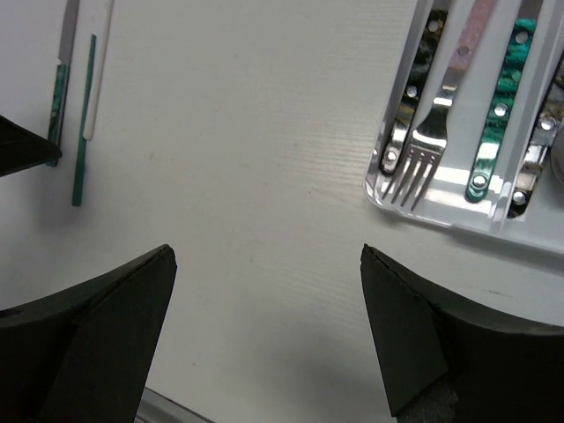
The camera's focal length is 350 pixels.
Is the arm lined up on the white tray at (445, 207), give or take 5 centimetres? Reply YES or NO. NO
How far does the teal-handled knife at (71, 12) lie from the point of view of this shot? 39.1 centimetres
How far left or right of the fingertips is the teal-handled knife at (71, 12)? left: 23.7 centimetres
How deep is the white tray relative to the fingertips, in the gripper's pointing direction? 6.7 centimetres
